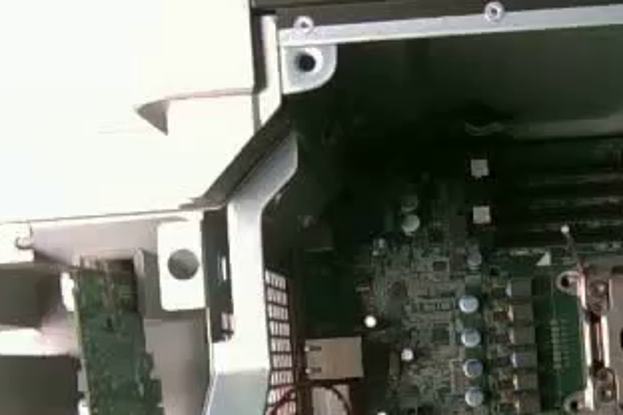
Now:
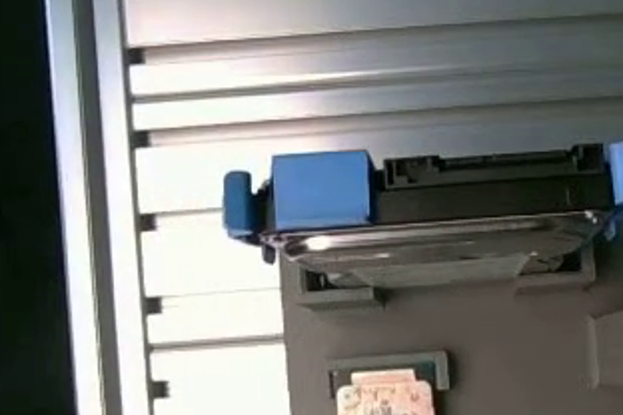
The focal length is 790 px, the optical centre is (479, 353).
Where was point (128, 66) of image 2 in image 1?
out of view
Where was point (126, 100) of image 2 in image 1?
out of view
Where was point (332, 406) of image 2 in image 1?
out of view
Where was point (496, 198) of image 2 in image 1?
out of view
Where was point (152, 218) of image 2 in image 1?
out of view
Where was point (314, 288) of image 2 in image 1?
out of view
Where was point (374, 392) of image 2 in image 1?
out of view
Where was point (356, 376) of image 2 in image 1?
out of view
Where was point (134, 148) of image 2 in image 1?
out of view
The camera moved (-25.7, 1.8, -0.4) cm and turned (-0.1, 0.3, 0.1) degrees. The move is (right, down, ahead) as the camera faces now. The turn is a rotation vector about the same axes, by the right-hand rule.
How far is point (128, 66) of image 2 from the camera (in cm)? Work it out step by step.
Same point in image 1: out of view, so can't triangulate
Estimated depth ≈ 37.2 cm
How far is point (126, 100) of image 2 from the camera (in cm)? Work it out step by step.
Same point in image 1: out of view, so can't triangulate
Estimated depth ≈ 37.1 cm
